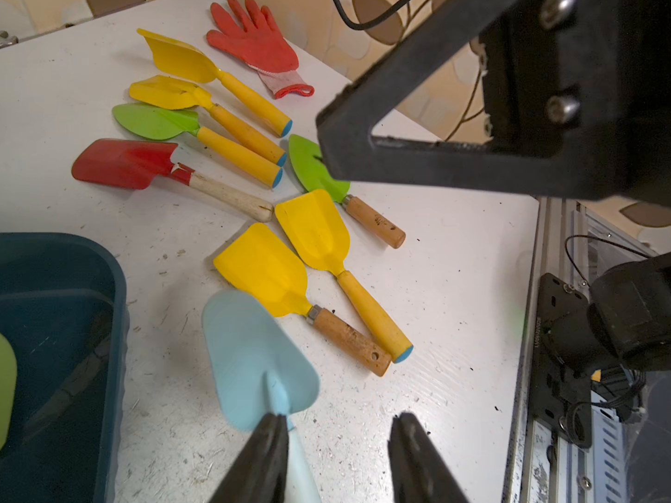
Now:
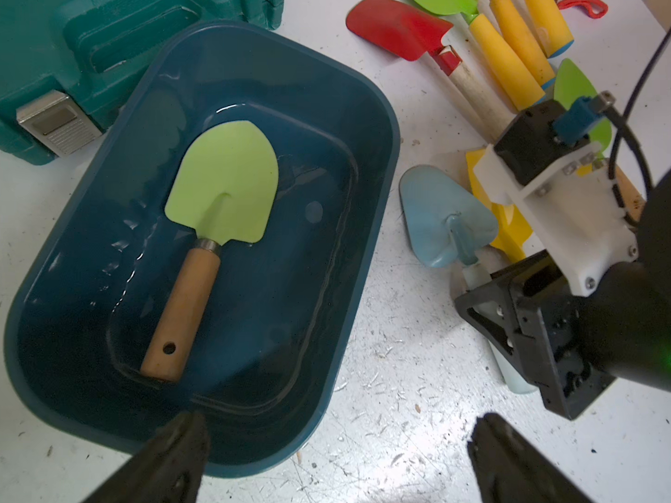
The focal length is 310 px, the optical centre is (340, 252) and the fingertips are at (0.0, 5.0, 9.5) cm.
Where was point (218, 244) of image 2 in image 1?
out of view
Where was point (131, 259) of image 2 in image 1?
out of view
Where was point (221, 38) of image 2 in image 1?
out of view
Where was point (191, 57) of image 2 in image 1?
out of view
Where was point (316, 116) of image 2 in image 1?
[50, 280]
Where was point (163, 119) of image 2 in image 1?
out of view
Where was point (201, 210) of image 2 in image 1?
out of view
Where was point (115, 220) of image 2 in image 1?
out of view
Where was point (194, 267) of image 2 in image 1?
out of view
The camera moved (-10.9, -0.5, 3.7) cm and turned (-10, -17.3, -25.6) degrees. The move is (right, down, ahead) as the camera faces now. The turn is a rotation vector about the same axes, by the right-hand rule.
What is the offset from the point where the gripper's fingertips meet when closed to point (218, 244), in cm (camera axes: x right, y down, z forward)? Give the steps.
Match in image 1: out of view, so can't triangulate
Depth by eye ~ 22.7 cm
Right of the camera = (x - centre x) * depth / focal length = (218 - 340) * 22.7 / 310 = -8.9 cm
Down from the camera = (y - centre y) * depth / focal length = (244 - 252) * 22.7 / 310 = -0.6 cm
Offset = (right, down, depth) - fingertips = (-8.9, -0.6, 22.7) - (0.0, 5.0, 9.5) = (-8.9, -5.6, 13.2) cm
Between the fingers? no
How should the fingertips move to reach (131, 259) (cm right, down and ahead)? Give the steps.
Match in image 1: out of view, so can't triangulate
Depth by eye ~ 22.0 cm
Right of the camera = (x - centre x) * depth / focal length = (131 - 340) * 22.0 / 310 = -14.8 cm
Down from the camera = (y - centre y) * depth / focal length = (259 - 252) * 22.0 / 310 = 0.5 cm
Offset = (right, down, depth) - fingertips = (-14.8, 0.5, 22.0) - (0.0, 5.0, 9.5) = (-14.8, -4.5, 12.5) cm
Between the fingers? no
